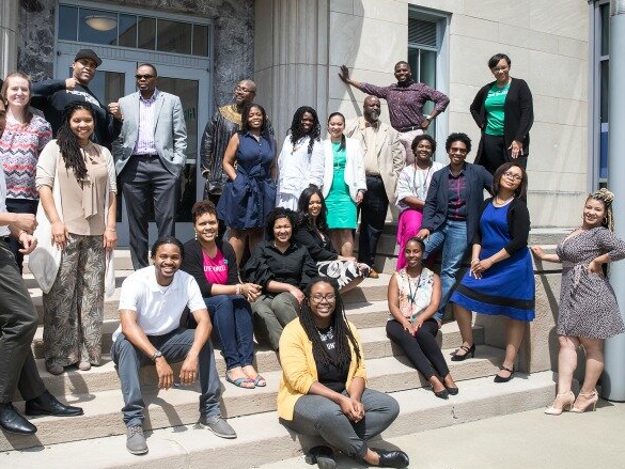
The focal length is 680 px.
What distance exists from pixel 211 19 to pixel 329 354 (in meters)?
6.08

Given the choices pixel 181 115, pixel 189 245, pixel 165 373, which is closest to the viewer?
pixel 165 373

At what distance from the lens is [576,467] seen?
4.82 m

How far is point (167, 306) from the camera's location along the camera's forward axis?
4.83 m

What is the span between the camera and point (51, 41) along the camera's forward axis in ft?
26.6

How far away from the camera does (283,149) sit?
733cm

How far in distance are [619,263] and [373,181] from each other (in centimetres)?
264

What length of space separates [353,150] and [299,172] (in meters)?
0.66

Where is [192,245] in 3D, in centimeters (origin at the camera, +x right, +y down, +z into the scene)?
(-98, 9, 552)

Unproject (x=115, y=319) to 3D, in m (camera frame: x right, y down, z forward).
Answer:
(-1.67, 0.73, 5.68)

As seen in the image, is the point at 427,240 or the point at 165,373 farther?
the point at 427,240

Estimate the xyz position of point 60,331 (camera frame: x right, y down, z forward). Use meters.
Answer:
(-1.81, 0.70, 4.78)

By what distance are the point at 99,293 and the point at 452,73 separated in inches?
287

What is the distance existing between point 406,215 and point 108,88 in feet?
13.6

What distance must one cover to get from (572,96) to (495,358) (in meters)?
7.15

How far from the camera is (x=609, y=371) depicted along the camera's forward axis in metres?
6.45

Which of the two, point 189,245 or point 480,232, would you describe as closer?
point 189,245

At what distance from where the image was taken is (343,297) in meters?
7.04

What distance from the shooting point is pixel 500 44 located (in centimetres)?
1114

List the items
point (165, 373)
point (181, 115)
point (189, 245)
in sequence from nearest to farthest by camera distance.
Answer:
1. point (165, 373)
2. point (189, 245)
3. point (181, 115)

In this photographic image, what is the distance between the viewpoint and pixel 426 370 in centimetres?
590

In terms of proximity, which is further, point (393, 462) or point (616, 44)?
point (616, 44)

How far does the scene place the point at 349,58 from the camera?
9486 mm
